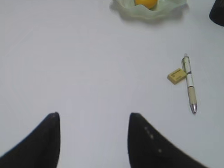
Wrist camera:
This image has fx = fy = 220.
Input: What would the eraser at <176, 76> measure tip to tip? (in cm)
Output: approximately 3.4 centimetres
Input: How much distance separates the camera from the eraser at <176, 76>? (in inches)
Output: approximately 16.9 inches
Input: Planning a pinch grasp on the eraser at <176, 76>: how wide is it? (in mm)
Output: approximately 23 millimetres
